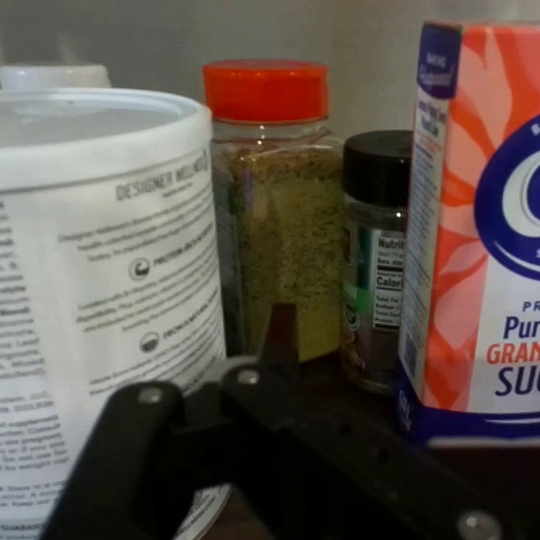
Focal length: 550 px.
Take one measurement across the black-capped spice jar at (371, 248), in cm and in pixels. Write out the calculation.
Real size ≈ 12.0 cm
Opposite edges: (362, 387), (379, 131)
Size in the image = sqrt((379 - 362)^2 + (387 - 131)^2) = 257 px
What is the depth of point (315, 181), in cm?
24.6
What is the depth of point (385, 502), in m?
0.075
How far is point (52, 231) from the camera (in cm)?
12.4
